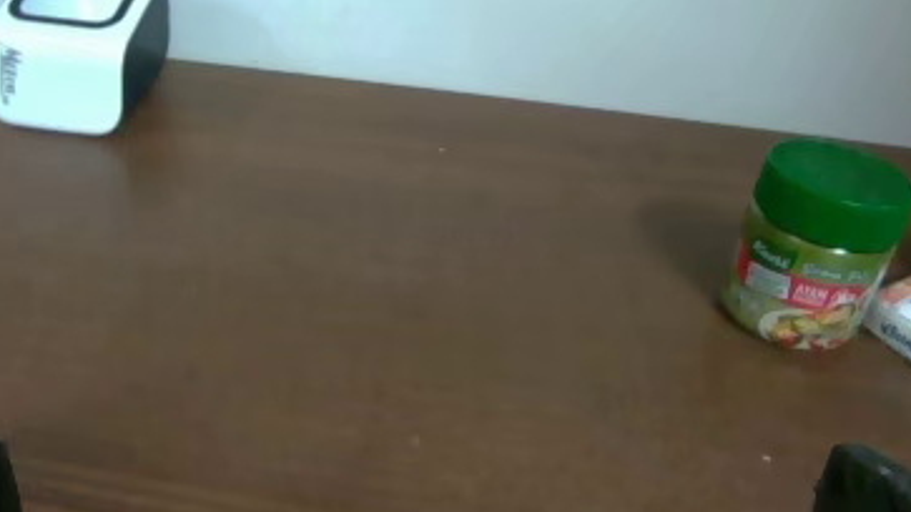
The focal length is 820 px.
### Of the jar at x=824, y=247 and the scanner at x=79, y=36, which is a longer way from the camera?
scanner

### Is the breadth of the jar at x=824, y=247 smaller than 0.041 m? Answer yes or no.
no

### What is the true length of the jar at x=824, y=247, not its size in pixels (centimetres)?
9.9

